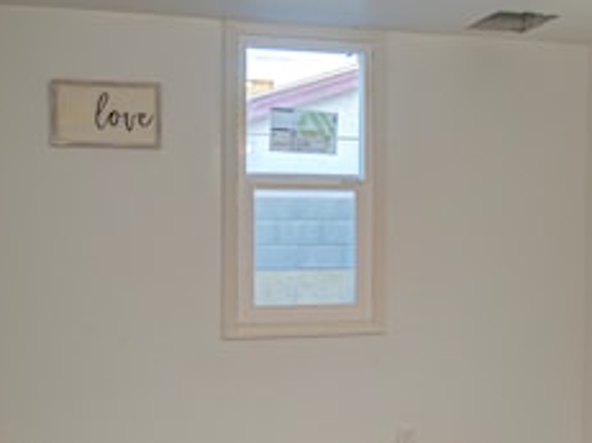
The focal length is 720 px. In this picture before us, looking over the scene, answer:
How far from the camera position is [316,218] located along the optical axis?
3161 millimetres

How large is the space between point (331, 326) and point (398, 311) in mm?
318

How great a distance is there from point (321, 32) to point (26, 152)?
131 centimetres

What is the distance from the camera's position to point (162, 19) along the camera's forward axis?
2947mm

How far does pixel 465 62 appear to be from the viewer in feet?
10.8

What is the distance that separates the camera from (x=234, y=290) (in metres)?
3.01

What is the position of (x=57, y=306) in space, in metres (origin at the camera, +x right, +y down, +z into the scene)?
(-0.94, 0.34, 2.83)

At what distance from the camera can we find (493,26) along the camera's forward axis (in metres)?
3.14

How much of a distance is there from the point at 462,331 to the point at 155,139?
1607 millimetres

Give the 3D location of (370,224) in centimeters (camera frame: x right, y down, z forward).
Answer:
(33, 2, 319)

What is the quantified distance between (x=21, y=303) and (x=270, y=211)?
3.51 ft

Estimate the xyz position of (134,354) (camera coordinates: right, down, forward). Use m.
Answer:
(-0.65, 0.54, 2.91)

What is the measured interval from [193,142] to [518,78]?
5.03 feet

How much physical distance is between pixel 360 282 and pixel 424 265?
31cm

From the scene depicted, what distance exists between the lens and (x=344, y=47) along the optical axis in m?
3.17

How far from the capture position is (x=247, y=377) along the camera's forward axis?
3.02m

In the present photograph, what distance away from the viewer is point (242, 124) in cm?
303

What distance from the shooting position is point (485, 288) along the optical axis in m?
3.30
